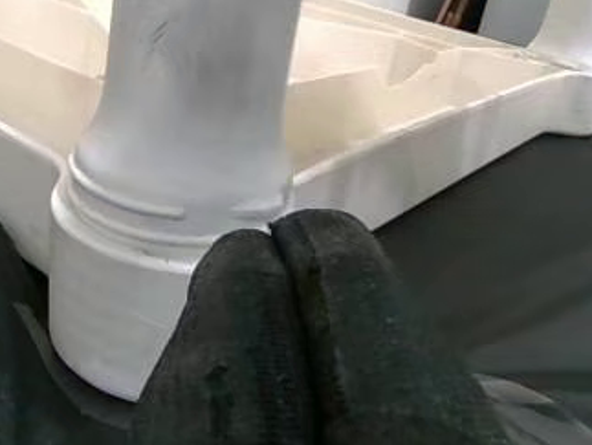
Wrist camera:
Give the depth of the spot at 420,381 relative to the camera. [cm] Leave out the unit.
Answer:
6.5
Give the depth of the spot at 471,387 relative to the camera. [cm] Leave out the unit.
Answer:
6.8
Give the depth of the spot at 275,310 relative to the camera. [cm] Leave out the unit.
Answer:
7.3
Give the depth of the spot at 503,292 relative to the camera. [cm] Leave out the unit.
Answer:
23.8
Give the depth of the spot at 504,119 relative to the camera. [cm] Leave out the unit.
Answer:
33.9
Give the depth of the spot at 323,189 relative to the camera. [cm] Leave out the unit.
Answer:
21.0
